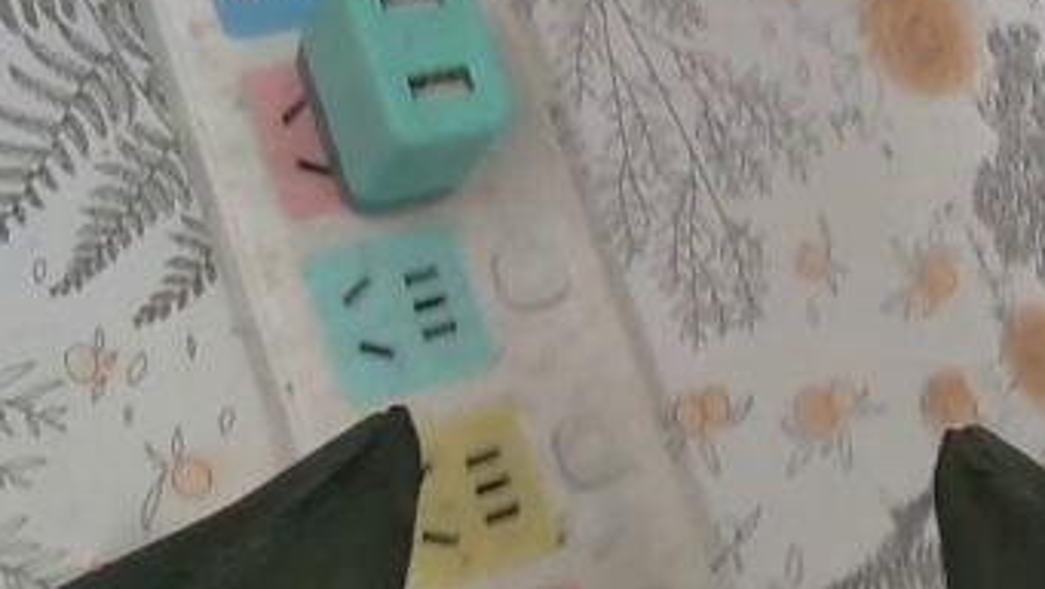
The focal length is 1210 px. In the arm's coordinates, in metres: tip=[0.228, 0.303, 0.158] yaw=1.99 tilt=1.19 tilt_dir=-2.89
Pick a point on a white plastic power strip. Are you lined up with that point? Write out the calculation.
White plastic power strip: pixel (660, 550)
Going straight down, the gripper lands at: (462, 529)
Gap right in the image ~ 0.045 m
Gap up in the image ~ -0.002 m
Image right, in the arm's axes = (cos(yaw), sin(yaw)) = (cos(1.99), sin(1.99)) = (-0.407, 0.913)
Image up, in the arm's axes = (-sin(yaw), cos(yaw)) = (-0.913, -0.407)
Move = gap right * image right + gap up * image up = 0.045 * (-0.407, 0.913) + (-0.002) * (-0.913, -0.407) = (-0.016, 0.042) m
Goal = tip + move = (0.228, 0.303) + (-0.016, 0.042) = (0.212, 0.345) m
Length of the move = sqrt((-0.016)**2 + 0.042**2) = 0.045 m
Lined up (within 0.02 m)? 0.045 >= 0.02, so no
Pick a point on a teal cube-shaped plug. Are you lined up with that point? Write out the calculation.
Teal cube-shaped plug: pixel (402, 69)
Going straight down, the gripper lands at: (462, 529)
Gap right in the image ~ -0.028 m
Gap up in the image ~ 0.078 m
Image right, in the arm's axes = (cos(yaw), sin(yaw)) = (cos(1.99), sin(1.99)) = (-0.407, 0.913)
Image up, in the arm's axes = (-sin(yaw), cos(yaw)) = (-0.913, -0.407)
Move = gap right * image right + gap up * image up = -0.028 * (-0.407, 0.913) + 0.078 * (-0.913, -0.407) = (-0.060, -0.057) m
Goal = tip + move = (0.228, 0.303) + (-0.060, -0.057) = (0.168, 0.246) m
Length of the move = sqrt((-0.060)**2 + (-0.057)**2) = 0.083 m
Lined up (within 0.02 m)? 0.083 >= 0.02, so no
